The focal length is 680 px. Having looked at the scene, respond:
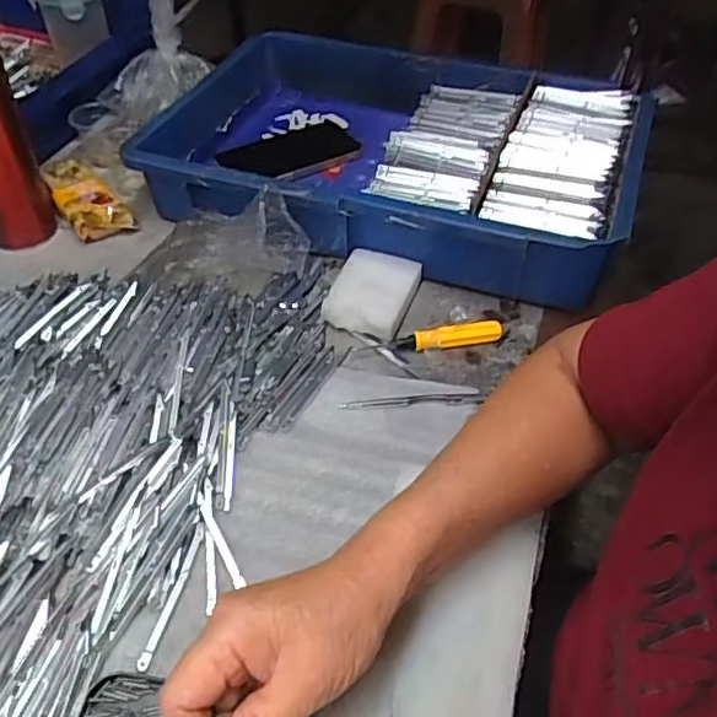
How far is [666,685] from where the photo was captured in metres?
0.28

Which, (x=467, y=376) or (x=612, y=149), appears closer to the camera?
(x=467, y=376)

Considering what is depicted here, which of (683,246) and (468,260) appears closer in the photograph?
(468,260)

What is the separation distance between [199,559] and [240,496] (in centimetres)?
4.8

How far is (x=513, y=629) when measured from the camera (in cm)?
37.4

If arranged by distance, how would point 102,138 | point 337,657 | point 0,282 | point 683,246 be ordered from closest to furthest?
point 337,657
point 0,282
point 102,138
point 683,246

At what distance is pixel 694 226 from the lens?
161.7 centimetres

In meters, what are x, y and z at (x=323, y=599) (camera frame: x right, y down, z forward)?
(-0.015, 0.102, 0.289)

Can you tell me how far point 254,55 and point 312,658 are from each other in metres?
0.62

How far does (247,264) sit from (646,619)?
1.228ft

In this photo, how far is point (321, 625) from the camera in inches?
11.08

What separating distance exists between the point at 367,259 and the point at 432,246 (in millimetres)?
56

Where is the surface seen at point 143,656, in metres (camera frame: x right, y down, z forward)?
(-0.115, 0.159, 0.365)

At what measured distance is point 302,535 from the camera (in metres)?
0.42

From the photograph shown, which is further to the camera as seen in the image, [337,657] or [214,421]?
[214,421]

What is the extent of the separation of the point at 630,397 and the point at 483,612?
0.463ft

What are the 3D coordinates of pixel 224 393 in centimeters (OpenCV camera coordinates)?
(-9.2, 2.4, 46.8)

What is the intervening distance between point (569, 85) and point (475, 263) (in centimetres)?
23.8

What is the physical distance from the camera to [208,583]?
1.302 feet

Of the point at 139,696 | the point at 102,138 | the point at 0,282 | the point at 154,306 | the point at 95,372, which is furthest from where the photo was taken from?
the point at 102,138

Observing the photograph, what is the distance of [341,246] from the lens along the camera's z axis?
57.2 centimetres

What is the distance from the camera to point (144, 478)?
0.42 m

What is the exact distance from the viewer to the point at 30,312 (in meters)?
0.52
